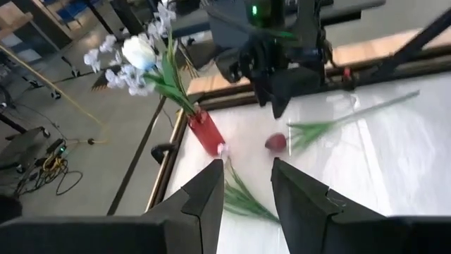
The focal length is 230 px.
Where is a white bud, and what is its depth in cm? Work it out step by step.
Location: (138, 51)
Endpoints: (130, 62), (148, 44)
Size in the image = sqrt((148 - 130)^2 + (62 - 44)^2) = 25 px
Actual size ≈ 3.6 cm
Depth = focal length * actual size / size in the image = 230 * 3.6 / 25 = 33.1 cm
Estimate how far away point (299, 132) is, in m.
0.507
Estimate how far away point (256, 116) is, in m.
0.593
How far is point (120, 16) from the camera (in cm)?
202.0
